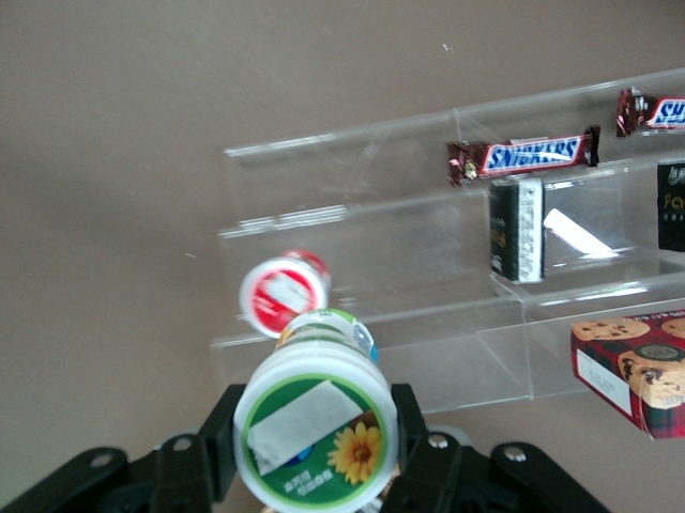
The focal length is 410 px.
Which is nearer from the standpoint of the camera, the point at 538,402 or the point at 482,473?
the point at 482,473

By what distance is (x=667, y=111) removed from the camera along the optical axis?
37.7 cm

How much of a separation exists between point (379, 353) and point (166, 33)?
38.8cm

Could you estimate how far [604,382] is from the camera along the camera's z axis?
258 millimetres

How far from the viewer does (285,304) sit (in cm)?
27.9

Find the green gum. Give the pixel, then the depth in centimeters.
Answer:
[315,438], 12.8 centimeters

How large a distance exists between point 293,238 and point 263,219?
3.9cm

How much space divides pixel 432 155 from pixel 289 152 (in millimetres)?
151

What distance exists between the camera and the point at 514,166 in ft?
1.266

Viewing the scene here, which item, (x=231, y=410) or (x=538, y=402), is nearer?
(x=231, y=410)

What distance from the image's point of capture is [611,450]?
0.467 meters

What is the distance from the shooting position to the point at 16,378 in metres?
0.470

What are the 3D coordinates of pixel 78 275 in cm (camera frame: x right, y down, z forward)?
(-29.9, 2.0, 45.5)

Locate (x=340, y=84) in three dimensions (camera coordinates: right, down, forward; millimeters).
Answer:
(-7, -179, 426)

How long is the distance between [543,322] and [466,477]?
0.777 feet

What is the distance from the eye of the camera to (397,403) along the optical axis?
0.422 feet

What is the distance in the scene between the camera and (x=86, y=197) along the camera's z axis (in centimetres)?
44.5
